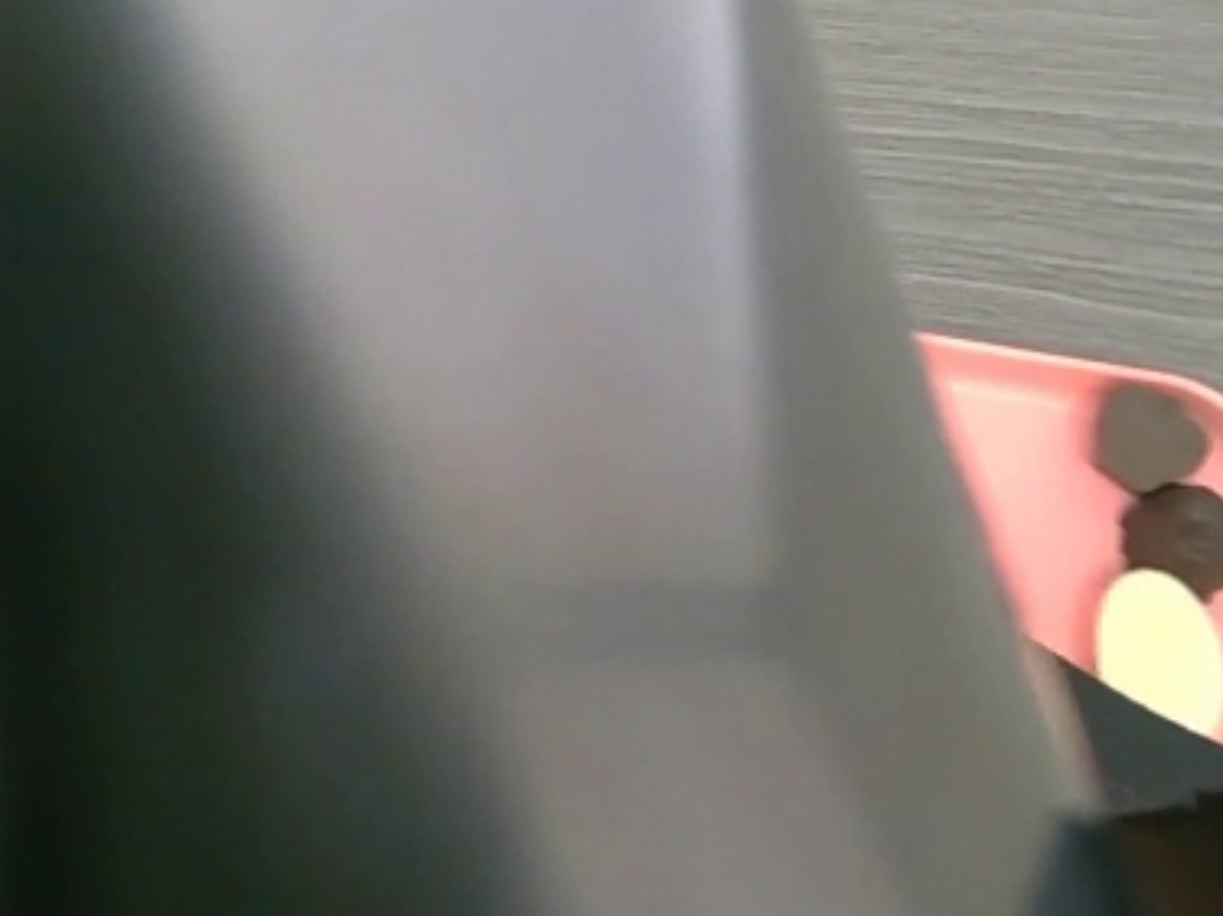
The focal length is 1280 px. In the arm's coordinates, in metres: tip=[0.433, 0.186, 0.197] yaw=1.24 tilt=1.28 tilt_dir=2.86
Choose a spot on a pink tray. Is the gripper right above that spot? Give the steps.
Pink tray: pixel (1022, 412)
Where the gripper would land: (794, 731)
Offset right in the picture ≈ 0.060 m
Offset up in the picture ≈ 0.077 m
Picture right, in the arm's axes = (cos(yaw), sin(yaw)) = (cos(1.24), sin(1.24)) = (0.325, 0.946)
Picture up, in the arm's axes = (-sin(yaw), cos(yaw)) = (-0.946, 0.325)
Move = offset right × picture right + offset up × picture up = 0.060 × (0.325, 0.946) + 0.077 × (-0.946, 0.325) = (-0.053, 0.082) m
Target = tip + move = (0.433, 0.186) + (-0.053, 0.082) = (0.380, 0.268) m
Distance to move = √((-0.053)² + 0.082²) = 0.098 m
Lined up (within 0.02 m)? 0.098 ≥ 0.02, so no
